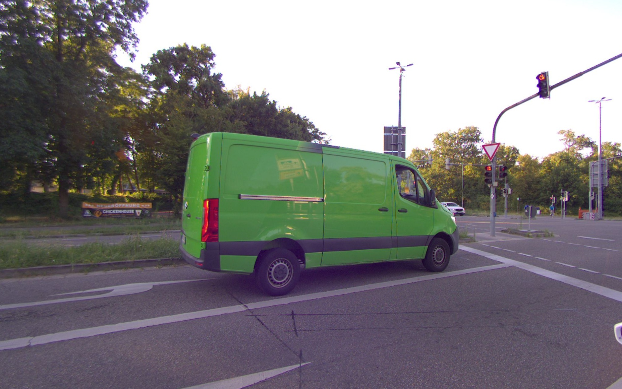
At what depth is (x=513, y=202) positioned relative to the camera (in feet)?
199

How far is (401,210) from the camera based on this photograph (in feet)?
20.5

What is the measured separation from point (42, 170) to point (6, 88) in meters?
7.10

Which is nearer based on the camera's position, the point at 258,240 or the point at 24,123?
the point at 258,240

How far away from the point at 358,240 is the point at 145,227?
46.7 ft

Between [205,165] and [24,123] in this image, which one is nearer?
[205,165]

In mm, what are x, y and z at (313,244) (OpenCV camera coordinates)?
(46, 778, 5258)

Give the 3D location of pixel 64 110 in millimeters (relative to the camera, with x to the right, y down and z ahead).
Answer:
(-14454, -4722, 19305)

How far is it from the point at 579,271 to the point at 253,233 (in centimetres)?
686

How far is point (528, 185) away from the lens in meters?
63.4

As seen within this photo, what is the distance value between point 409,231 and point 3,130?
23.2 metres

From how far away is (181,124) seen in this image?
81.8 feet

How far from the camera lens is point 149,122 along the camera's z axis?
47.2 metres

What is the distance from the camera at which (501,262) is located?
7538mm

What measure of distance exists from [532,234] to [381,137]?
19780mm

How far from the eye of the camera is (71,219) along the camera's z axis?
61.6 ft

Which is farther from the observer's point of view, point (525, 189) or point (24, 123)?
point (525, 189)

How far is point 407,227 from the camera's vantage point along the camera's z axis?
6336mm

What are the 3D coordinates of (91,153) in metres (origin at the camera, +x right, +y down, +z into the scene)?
(-14.03, -2.54, 20.99)

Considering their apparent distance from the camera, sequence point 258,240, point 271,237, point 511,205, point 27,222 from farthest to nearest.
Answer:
point 511,205
point 27,222
point 271,237
point 258,240

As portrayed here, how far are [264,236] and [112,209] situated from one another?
21.2 m

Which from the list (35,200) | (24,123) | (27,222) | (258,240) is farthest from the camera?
(35,200)

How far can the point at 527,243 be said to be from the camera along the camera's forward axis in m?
11.0
